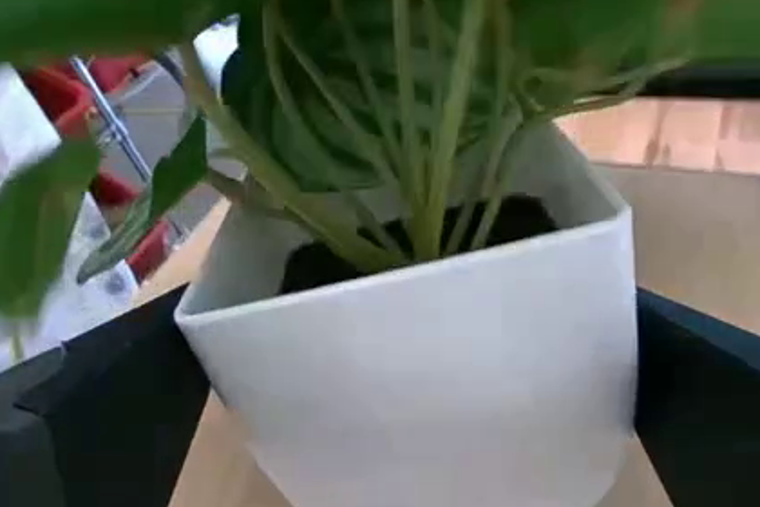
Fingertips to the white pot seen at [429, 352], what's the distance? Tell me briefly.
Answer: 2.6cm away.
